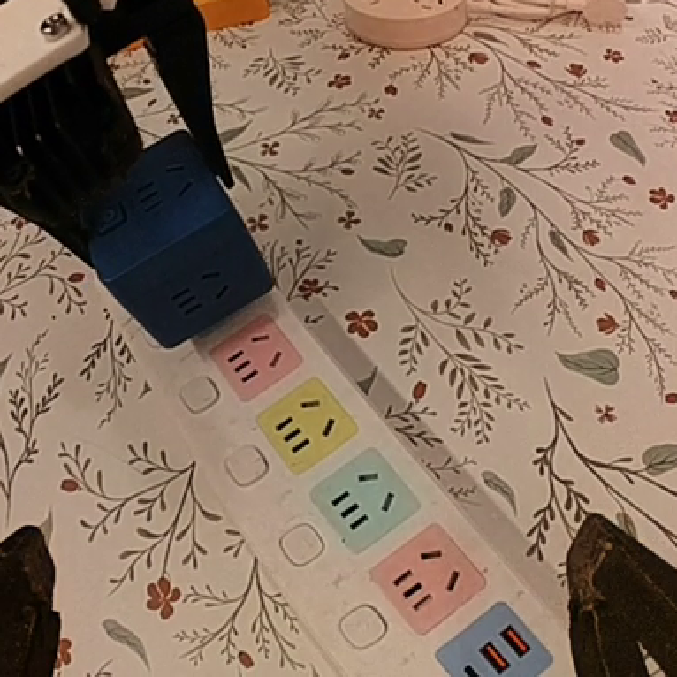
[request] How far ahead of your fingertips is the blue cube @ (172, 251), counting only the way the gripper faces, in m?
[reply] 0.138
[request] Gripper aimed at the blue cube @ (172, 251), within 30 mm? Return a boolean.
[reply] false
